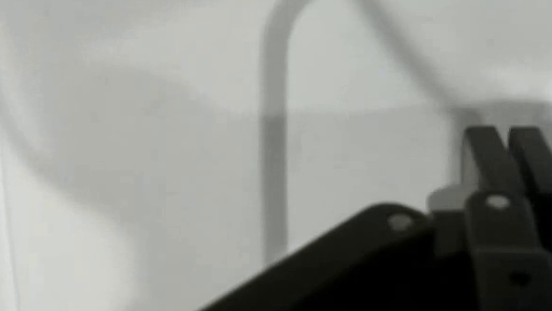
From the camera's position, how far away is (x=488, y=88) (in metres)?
0.184

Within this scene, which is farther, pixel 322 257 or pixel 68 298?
pixel 68 298

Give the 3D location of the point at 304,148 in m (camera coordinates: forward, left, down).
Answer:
(0.201, -0.008, -0.002)

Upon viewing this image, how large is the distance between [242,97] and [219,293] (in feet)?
0.202

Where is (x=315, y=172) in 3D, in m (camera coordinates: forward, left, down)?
(0.202, -0.012, 0.005)

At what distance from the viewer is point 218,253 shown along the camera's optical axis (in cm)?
21.7

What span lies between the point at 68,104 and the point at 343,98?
0.081 metres

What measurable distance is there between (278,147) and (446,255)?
0.089 metres

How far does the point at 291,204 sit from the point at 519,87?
73 mm

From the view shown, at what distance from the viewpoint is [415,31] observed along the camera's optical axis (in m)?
0.184

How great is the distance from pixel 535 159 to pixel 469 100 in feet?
0.142

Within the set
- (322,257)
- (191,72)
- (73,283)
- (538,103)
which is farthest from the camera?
(73,283)

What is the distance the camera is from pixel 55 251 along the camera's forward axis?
0.229 metres

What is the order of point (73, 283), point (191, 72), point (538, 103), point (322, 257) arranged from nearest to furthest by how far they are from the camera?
1. point (322, 257)
2. point (538, 103)
3. point (191, 72)
4. point (73, 283)

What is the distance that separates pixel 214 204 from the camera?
8.36 inches

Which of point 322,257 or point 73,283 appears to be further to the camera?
point 73,283

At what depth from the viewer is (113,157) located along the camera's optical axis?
0.706 feet

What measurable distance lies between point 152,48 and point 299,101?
44 millimetres

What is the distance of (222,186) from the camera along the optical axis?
0.210 metres

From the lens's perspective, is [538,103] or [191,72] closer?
[538,103]

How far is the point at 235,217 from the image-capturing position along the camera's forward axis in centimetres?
21.2

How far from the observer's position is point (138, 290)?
0.743 feet

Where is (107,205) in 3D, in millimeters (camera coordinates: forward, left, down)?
(220, 49, 15)
